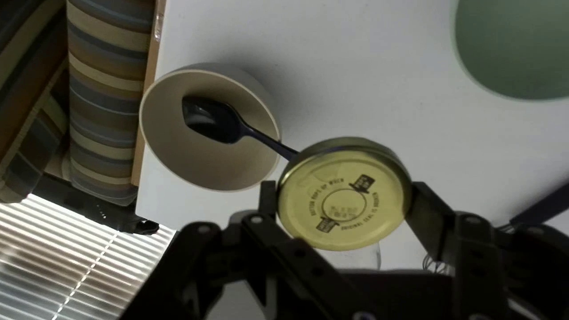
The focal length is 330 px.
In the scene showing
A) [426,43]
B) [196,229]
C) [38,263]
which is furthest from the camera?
[38,263]

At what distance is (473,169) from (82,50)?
1.715 ft

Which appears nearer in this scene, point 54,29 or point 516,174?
point 516,174

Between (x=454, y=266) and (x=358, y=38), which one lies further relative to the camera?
(x=358, y=38)

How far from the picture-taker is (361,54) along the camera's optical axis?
0.33m

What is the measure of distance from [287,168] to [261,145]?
0.20 m

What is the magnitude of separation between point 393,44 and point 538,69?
0.402 feet

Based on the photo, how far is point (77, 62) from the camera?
0.45 meters

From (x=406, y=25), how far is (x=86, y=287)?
36.23 inches

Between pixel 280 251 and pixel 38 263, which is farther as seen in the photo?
pixel 38 263

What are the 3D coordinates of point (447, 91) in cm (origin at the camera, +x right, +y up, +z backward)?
(16.7, 7.3, -33.5)

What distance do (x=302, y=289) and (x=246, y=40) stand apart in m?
0.30

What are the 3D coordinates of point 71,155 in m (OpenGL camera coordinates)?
(-0.365, 0.011, -0.558)

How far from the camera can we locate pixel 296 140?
40.2cm

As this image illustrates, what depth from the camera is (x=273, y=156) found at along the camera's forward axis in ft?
1.10

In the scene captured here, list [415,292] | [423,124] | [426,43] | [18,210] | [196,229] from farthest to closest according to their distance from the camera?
[18,210]
[423,124]
[426,43]
[196,229]
[415,292]

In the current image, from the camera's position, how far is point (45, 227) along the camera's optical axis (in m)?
0.88

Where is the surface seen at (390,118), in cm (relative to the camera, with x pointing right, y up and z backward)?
(11.8, 4.8, -36.4)

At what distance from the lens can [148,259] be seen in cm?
93.2

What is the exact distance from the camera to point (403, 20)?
0.30 m

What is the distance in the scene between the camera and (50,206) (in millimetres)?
916

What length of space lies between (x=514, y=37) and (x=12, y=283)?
3.430 feet

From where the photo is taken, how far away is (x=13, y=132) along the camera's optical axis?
45.6 centimetres
